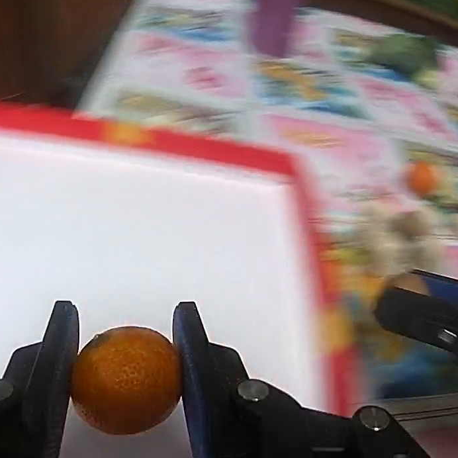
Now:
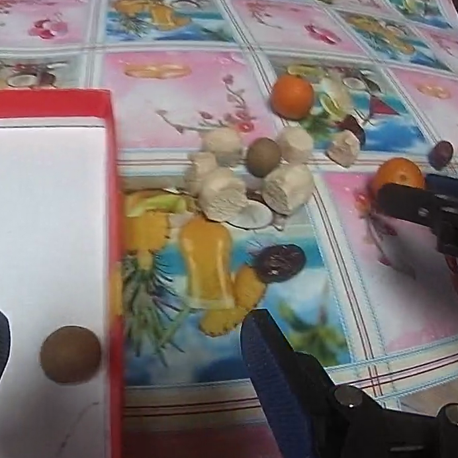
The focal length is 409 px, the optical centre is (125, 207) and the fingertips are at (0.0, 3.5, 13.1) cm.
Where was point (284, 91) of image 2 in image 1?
[415, 174]
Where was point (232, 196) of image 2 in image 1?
[394, 257]
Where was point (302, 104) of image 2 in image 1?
[426, 186]
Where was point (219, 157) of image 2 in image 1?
[376, 224]
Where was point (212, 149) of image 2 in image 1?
[374, 216]
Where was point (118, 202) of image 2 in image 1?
[315, 253]
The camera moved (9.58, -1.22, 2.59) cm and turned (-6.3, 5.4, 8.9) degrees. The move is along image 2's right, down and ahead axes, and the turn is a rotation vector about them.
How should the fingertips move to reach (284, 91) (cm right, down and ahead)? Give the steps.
In image 1: (415, 174)
Lens distortion: too large to triangulate
Depth ≈ 26.8 cm
Right of the camera ≈ 11.4 cm
Down from the camera ≈ -8.3 cm
From the fingertips = (right, down, depth) - fingertips = (11.4, -8.3, 26.8) - (0.0, 3.5, 13.1) = (11.4, -11.8, 13.7) cm
Would closing now pinch that exact spot? no
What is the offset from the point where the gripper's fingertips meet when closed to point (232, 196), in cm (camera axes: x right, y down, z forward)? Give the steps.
In image 1: (394, 257)
Lens distortion: too large to triangulate
Depth ≈ 21.3 cm
Right of the camera = (x - centre x) · depth / focal length = (232 - 125) · 21.3 / 409 = 5.6 cm
Down from the camera = (y - centre y) · depth / focal length = (196 - 207) · 21.3 / 409 = -0.6 cm
From the fingertips = (right, down, depth) - fingertips = (5.6, -0.6, 21.3) - (0.0, 3.5, 13.1) = (5.6, -4.1, 8.2) cm
Would closing now pinch that exact spot? no
